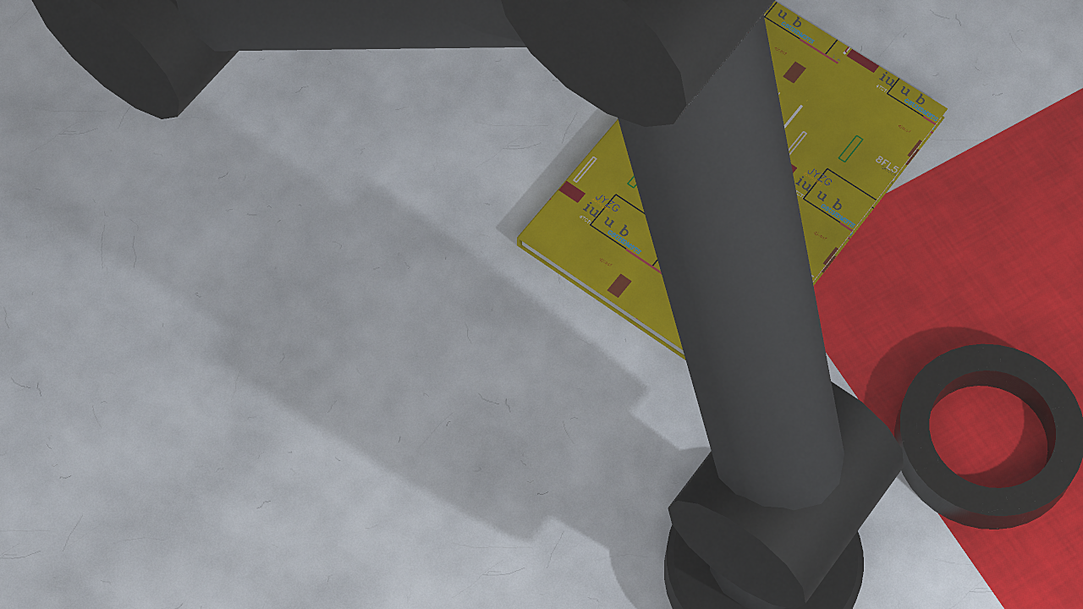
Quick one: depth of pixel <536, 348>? 1.39 m.
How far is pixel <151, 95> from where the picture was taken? 1.02 m.
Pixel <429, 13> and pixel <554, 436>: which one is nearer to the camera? Pixel <429, 13>.
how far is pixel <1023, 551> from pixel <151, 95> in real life 0.61 m.
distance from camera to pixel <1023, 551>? 1.34 m.
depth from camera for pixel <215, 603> 1.32 m.
